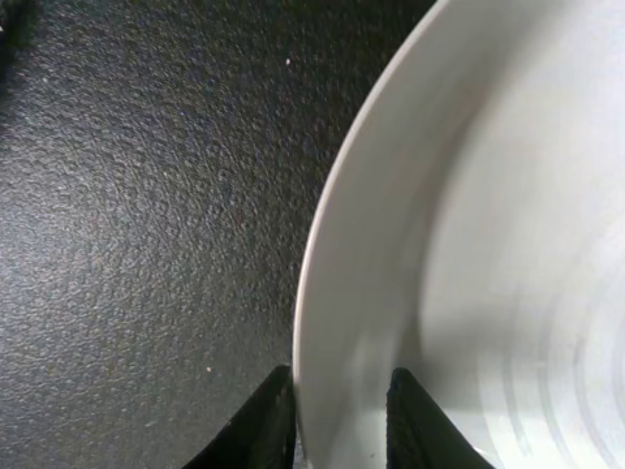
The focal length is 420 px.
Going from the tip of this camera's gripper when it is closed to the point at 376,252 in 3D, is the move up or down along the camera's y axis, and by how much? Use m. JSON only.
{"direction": "up", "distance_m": 0.031}

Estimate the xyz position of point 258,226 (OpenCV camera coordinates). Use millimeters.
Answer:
(-13, -2, 102)

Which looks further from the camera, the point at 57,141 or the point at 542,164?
the point at 57,141

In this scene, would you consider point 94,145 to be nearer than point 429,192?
No

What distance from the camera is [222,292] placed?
0.107 metres

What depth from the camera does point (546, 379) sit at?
8.6 cm

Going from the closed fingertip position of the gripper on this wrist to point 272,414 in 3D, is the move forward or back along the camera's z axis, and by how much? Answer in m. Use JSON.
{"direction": "back", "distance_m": 0.023}

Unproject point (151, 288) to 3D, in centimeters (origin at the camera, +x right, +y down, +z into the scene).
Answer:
(-4.2, 1.4, 11.3)

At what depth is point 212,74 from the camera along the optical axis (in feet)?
0.326

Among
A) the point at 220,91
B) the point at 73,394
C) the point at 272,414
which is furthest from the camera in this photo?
the point at 73,394

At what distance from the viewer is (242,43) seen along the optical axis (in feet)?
0.316

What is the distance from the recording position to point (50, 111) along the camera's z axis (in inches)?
4.44

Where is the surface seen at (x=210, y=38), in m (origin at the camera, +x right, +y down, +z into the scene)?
(-0.023, -0.045, 0.098)

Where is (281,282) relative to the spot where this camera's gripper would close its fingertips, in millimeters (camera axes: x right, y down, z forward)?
(-12, -23, 8)

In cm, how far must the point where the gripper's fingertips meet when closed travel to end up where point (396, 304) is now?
2.4

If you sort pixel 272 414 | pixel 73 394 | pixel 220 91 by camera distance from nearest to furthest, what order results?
pixel 272 414, pixel 220 91, pixel 73 394

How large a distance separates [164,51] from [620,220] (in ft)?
0.346

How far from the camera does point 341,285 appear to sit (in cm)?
8.8

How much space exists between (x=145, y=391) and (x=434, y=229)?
0.292 feet

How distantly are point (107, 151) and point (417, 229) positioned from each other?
0.080 metres

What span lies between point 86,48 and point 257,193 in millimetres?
57

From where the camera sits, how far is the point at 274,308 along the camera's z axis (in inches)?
4.09

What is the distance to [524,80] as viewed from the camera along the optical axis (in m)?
0.078

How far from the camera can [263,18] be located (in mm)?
94

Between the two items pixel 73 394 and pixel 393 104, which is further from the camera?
pixel 73 394

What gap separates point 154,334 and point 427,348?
71mm
